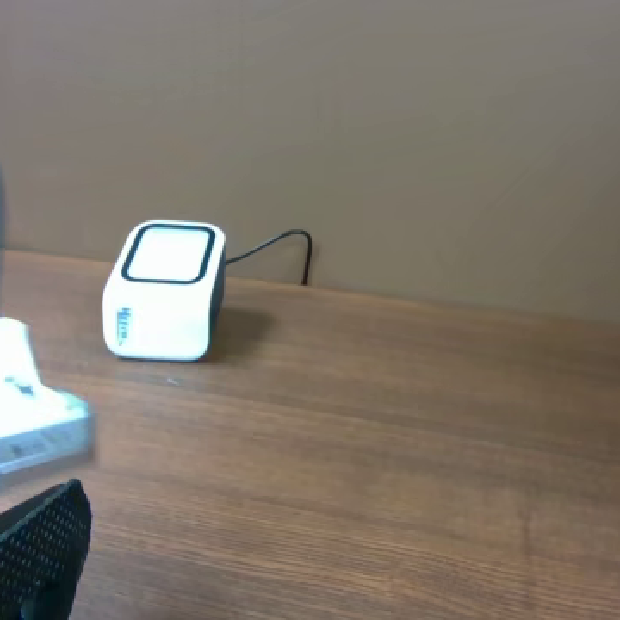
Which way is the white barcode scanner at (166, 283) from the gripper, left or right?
left
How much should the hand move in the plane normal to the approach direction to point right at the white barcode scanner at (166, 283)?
Go 165 mm left and 106 mm down.
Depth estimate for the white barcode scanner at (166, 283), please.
Maybe 474 mm.
